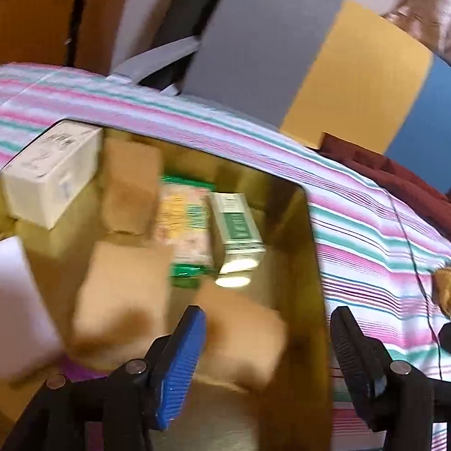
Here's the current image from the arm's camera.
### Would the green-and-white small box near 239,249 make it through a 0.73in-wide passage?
Nope.

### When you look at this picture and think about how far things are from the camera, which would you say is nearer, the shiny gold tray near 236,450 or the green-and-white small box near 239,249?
The shiny gold tray.

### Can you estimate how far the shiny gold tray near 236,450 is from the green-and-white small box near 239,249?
15.2cm.

